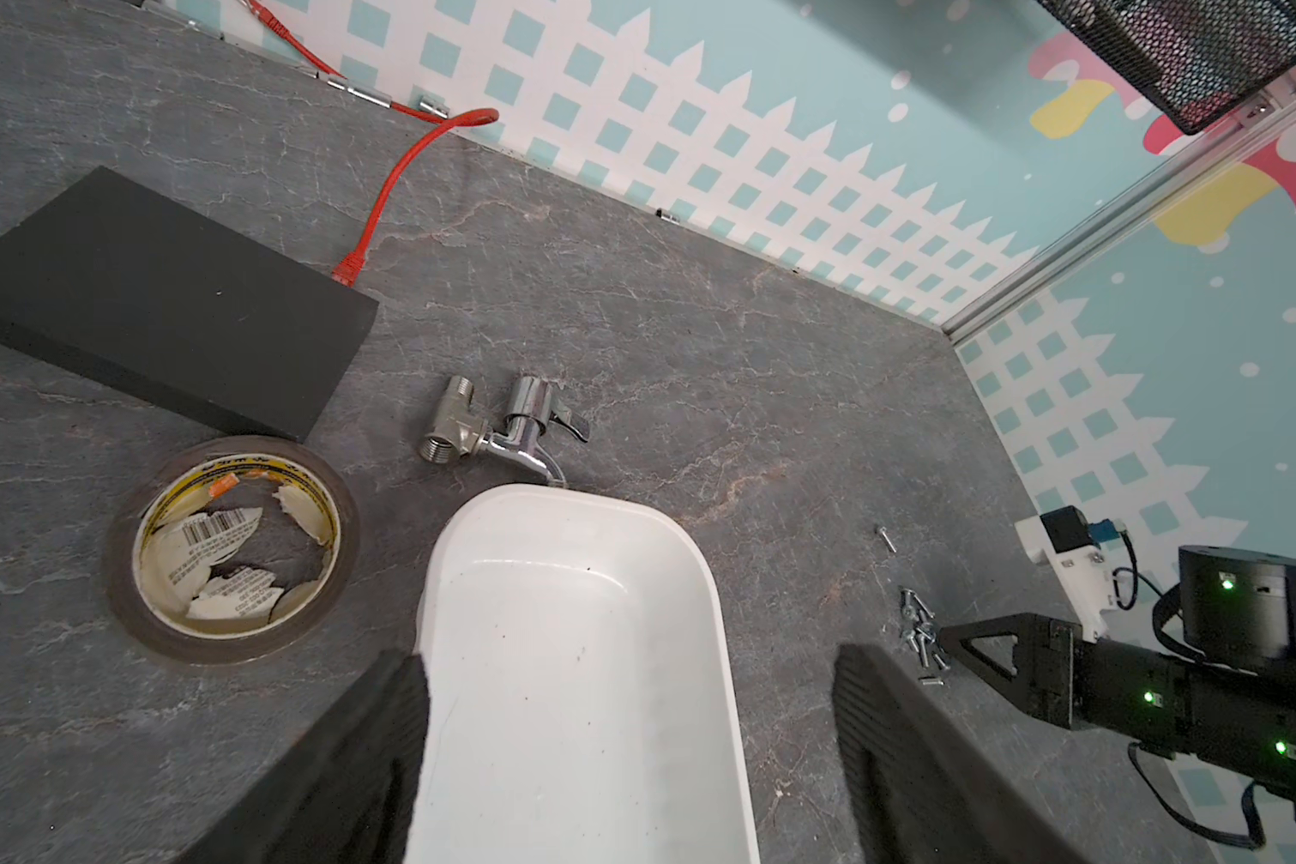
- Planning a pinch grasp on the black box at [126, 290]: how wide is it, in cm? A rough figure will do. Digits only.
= 10
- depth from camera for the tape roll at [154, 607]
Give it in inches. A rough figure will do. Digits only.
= 9
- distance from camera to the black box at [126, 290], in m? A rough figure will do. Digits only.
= 0.29
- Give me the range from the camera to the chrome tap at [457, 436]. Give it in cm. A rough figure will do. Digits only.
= 34
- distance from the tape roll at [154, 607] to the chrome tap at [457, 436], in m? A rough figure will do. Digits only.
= 0.15
